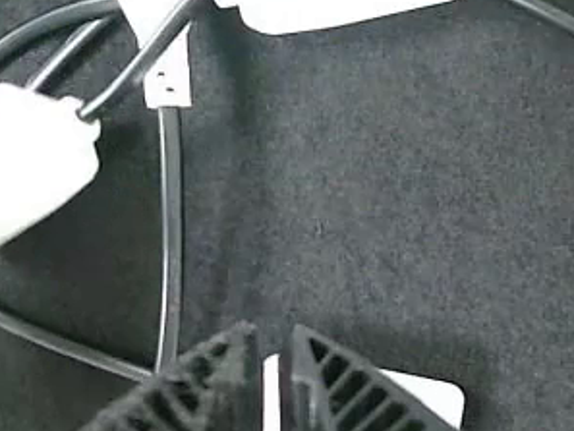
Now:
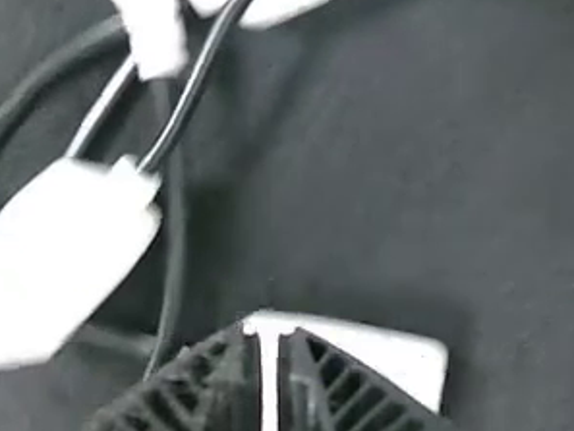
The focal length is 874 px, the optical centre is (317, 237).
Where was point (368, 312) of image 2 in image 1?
[386, 350]
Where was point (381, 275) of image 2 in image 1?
[400, 313]
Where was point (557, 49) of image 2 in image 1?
out of view
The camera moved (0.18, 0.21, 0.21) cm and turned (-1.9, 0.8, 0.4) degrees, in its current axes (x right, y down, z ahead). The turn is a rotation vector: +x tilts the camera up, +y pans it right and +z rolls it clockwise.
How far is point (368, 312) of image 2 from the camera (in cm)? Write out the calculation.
Same point in image 1: (386, 350)
Lens distortion: small
With the camera's turn undone = (386, 350) rotated by (1.9, -0.8, -0.4) degrees = (374, 320)
Parallax in y = 320 - 312 = 8 px, too small to triangulate
Estimated depth ≈ 21.0 cm
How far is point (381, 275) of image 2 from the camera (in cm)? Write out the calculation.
Same point in image 1: (400, 313)
Lens distortion: small
With the camera's turn undone = (400, 313) rotated by (1.9, -0.8, -0.4) degrees = (388, 283)
Parallax in y = 283 - 275 = 8 px, too small to triangulate
Estimated depth ≈ 20.8 cm
